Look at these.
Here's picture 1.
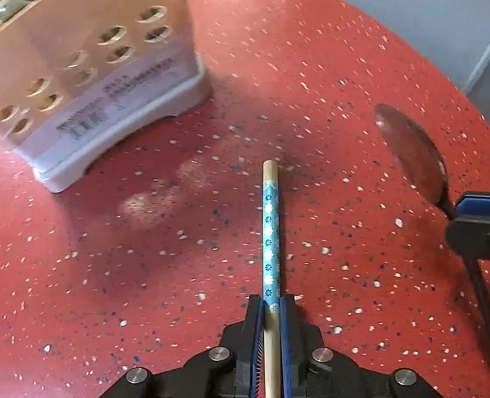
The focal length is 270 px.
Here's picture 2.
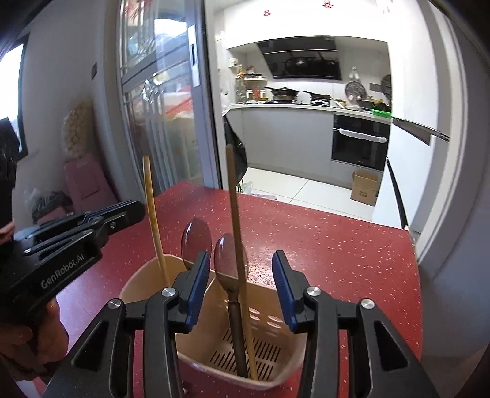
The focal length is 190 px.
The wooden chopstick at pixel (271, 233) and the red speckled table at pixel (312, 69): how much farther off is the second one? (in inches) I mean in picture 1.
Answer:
Around 2.9 inches deeper.
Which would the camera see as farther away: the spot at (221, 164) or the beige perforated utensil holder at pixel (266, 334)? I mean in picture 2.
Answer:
The spot at (221, 164) is the farther one.
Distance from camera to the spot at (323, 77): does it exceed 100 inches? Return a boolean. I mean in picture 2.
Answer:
False
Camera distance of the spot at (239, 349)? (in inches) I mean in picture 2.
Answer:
5.4 inches or so.
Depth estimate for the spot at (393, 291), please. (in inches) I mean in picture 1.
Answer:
It's roughly 5.2 inches from the lens.
